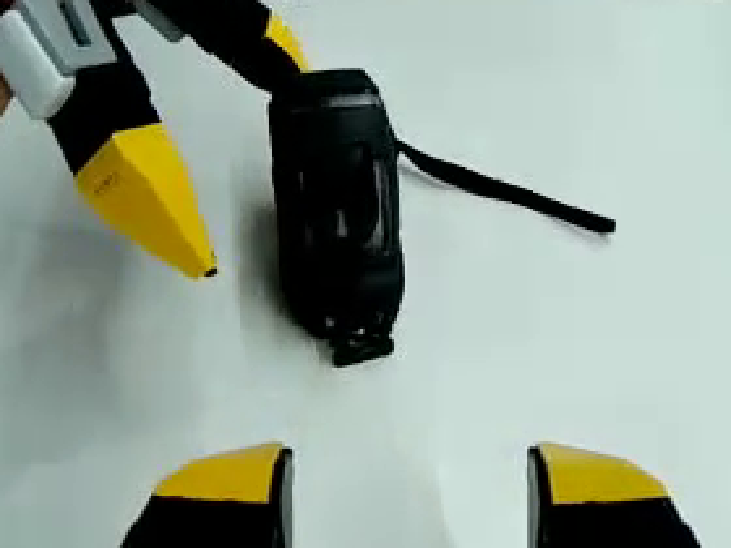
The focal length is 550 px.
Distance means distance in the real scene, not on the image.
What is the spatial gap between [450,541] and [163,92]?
34.1cm

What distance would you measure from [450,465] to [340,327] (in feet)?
0.22

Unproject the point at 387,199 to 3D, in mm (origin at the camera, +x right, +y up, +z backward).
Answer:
(8, 27, -199)

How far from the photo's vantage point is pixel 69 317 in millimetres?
231

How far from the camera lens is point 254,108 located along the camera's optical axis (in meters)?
0.35

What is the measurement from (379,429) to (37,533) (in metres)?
0.14

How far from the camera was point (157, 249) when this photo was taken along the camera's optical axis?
0.15 m

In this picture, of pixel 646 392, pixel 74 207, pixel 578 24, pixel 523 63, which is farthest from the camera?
pixel 578 24

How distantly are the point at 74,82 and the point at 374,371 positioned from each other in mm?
150

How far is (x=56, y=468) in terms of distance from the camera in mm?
181

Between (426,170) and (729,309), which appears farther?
(426,170)

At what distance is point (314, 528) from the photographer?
174mm

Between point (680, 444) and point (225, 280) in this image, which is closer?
point (680, 444)

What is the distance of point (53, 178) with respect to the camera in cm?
30.0

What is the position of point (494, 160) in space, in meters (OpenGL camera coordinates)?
(0.075, 0.065, -0.310)

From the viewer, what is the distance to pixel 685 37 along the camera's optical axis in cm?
46.4

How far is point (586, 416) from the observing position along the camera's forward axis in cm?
20.0
